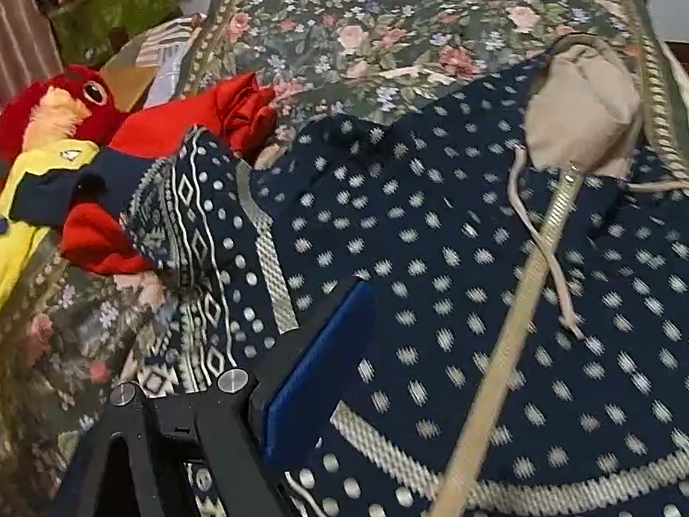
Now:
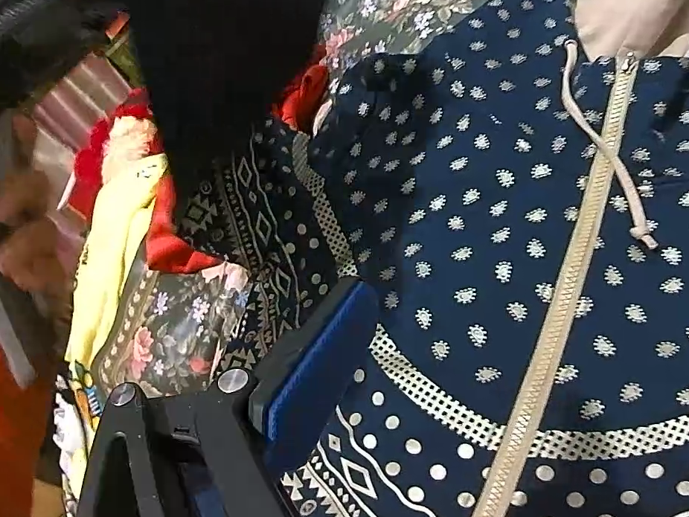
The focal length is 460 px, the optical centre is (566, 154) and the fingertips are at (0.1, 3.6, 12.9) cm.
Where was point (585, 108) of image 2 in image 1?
[529, 208]
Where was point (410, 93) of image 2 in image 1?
[368, 160]
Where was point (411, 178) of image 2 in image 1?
[360, 239]
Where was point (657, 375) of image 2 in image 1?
[581, 445]
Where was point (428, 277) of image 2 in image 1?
[371, 333]
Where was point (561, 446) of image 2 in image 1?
[496, 499]
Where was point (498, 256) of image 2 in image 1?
[440, 325]
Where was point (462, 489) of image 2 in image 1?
out of view
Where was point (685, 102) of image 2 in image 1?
[616, 217]
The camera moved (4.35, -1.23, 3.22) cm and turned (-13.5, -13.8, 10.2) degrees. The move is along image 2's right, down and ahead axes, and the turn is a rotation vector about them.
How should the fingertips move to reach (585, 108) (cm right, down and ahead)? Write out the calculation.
Same point in image 1: (529, 208)
Lens distortion: small
Corrected for the turn = (529, 208) rotated by (13.5, 13.8, -10.2) degrees = (641, 95)
Disparity in x = 641 − 585 = 56 px
Pixels from centre = 641 − 566 = 75 px
Depth = (focal length × move right − pixels from centre × move ahead) / disparity = (460 × 4.35 − 75 × 3.22) / 56 = (2001 − 241.5) / 56 = 1759.5 / 56 = 31.4 cm
Right of the camera = (x − centre x) × depth / focal length = (585 − 566) × 31.4 / 460 = 1.3 cm
Down from the camera = (y − centre y) × depth / focal length = (108 − 154) × 31.4 / 460 = -3.1 cm
From the fingertips = (right, down, depth) − fingertips = (1.3, -3.1, 31.4) − (0.1, 3.6, 12.9) = (1.2, -6.7, 18.5) cm
If I closed now, would that point be between the fingertips? no
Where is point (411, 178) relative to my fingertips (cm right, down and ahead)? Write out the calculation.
Same point in image 1: (360, 239)
Lens distortion: too large to triangulate
Depth ≈ 30.9 cm
Right of the camera ≈ -10.8 cm
Down from the camera ≈ 1.7 cm
From the fingertips = (right, down, depth) − fingertips = (-10.8, 1.7, 30.9) − (0.1, 3.6, 12.9) = (-10.9, -1.9, 18.0) cm
If I closed now, would that point be between the fingertips? no
